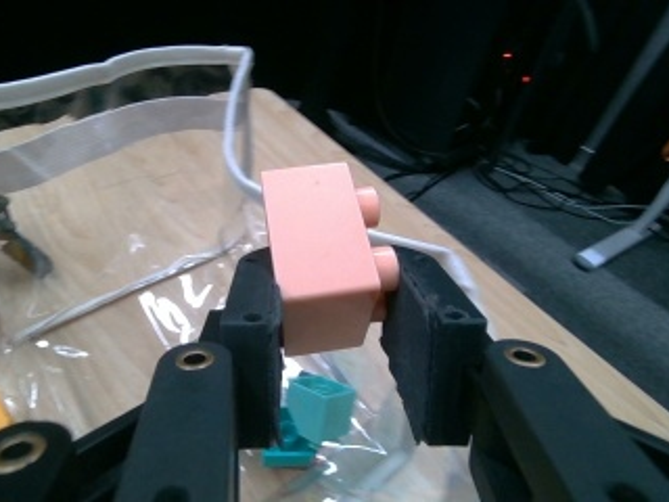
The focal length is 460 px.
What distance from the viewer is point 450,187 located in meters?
1.827

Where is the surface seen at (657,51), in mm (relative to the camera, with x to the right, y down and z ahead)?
(1171, -728, 1757)

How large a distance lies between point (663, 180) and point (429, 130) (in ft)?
3.015

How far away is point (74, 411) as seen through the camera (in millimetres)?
296

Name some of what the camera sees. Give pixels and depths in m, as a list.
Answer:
- salmon-pink building brick (320, 254): 0.092 m

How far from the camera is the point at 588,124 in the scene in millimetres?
2017

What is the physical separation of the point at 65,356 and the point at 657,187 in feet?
6.979

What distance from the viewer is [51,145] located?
0.232 meters

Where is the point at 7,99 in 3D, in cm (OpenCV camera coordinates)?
(-14.8, -6.9, 19.2)

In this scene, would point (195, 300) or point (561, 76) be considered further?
point (561, 76)

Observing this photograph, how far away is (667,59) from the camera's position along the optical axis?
65.25 inches

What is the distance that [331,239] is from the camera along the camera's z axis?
93mm

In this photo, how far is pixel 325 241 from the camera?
0.093 meters

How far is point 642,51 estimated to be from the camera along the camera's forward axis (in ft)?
5.847

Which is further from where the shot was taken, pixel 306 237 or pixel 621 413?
pixel 621 413

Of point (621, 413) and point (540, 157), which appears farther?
point (540, 157)

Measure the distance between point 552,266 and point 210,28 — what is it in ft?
4.419

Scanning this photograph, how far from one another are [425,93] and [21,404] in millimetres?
1606
